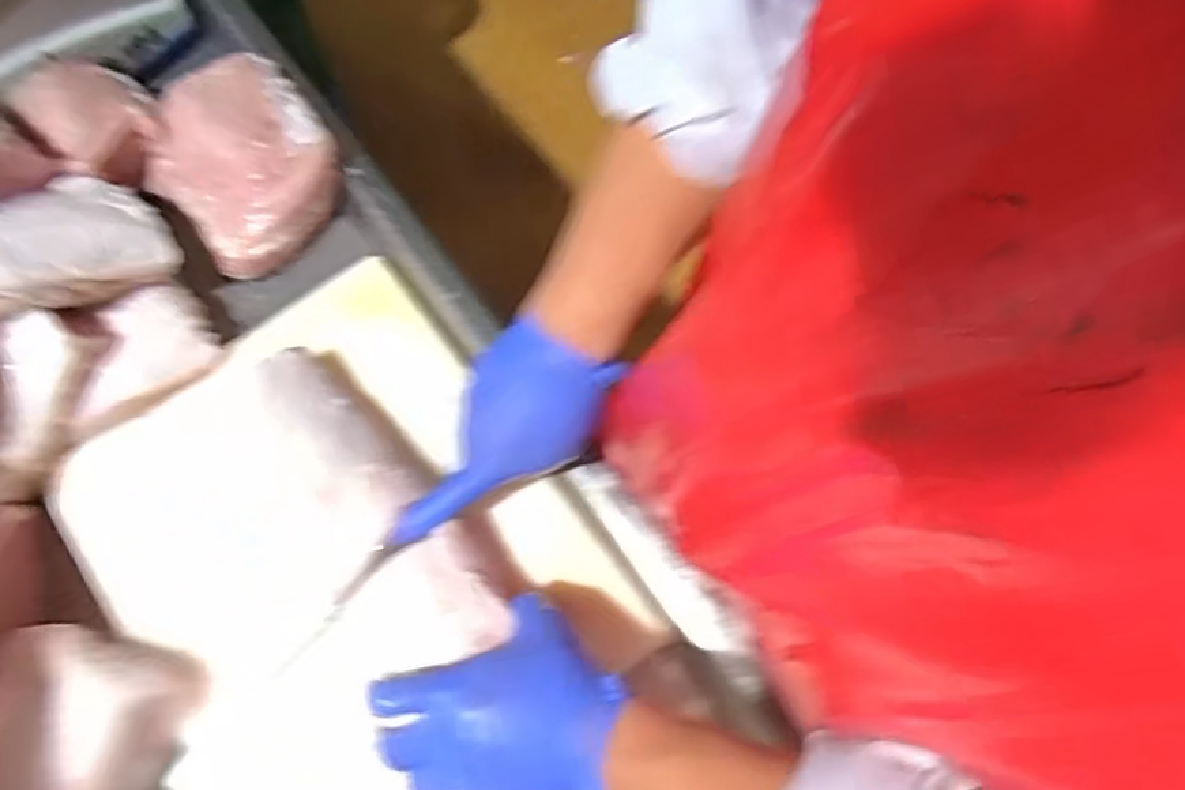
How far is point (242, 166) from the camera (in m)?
0.65
